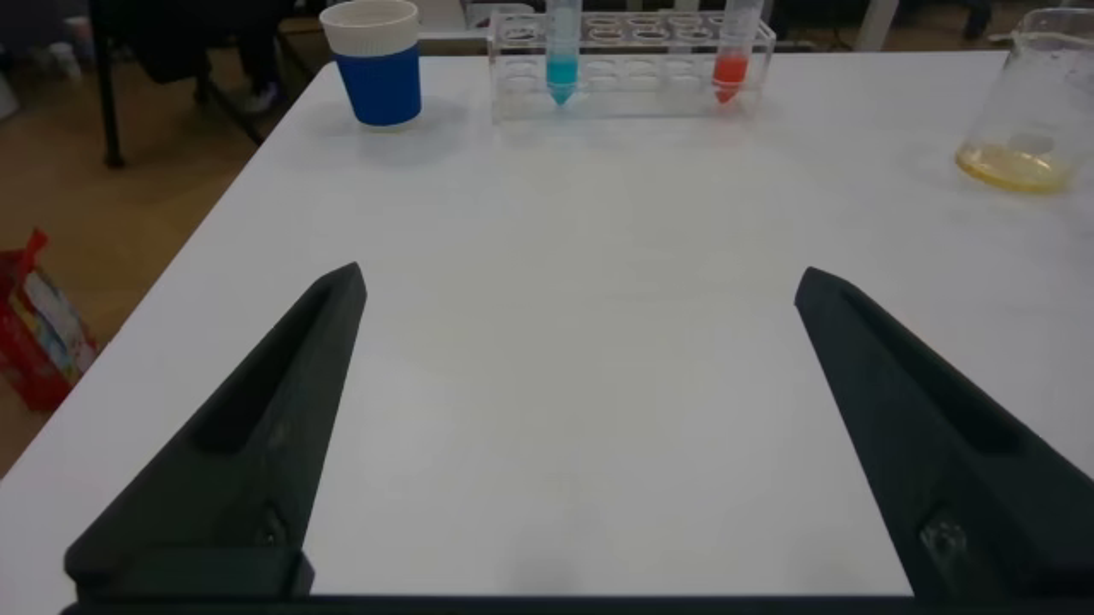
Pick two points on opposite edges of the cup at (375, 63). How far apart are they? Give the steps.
Physical span ≈ 6.2 cm
Edges: (339, 65), (417, 62)
Span in the image = √((417 − 339)² + (65 − 62)²) = 78 px
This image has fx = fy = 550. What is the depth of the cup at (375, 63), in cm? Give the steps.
Distance = focal length × physical span / span in the image = 550 × 6.2 / 78 = 43.7 cm
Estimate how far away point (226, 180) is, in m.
1.815
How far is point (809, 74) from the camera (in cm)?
57.4
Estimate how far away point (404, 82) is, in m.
0.456
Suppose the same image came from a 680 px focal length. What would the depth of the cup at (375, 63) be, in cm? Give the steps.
Distance = focal length × physical span / span in the image = 680 × 6.2 / 78 = 54.1 cm
